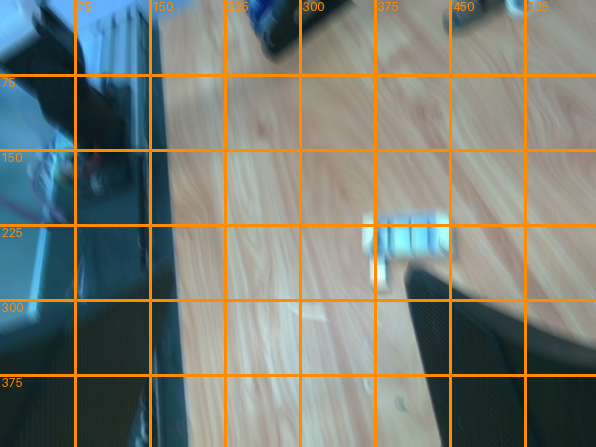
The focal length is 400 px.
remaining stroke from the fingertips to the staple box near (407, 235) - 11.3 cm
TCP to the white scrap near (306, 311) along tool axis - 6.8 cm
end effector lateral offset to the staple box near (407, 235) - 8.6 cm to the right
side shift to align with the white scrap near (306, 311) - 0.8 cm to the right
